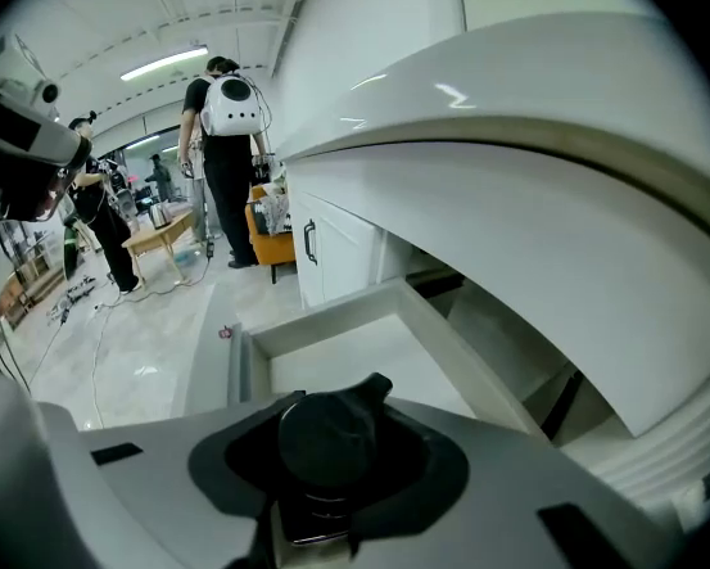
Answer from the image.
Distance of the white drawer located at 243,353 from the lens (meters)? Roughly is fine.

0.19 meters

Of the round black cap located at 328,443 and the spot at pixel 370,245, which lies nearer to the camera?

the round black cap located at 328,443

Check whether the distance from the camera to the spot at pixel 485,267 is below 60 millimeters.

no

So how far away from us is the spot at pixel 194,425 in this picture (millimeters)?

49 millimeters

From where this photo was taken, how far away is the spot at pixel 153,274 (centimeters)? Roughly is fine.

140 centimeters

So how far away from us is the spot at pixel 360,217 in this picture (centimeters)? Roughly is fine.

27 centimeters

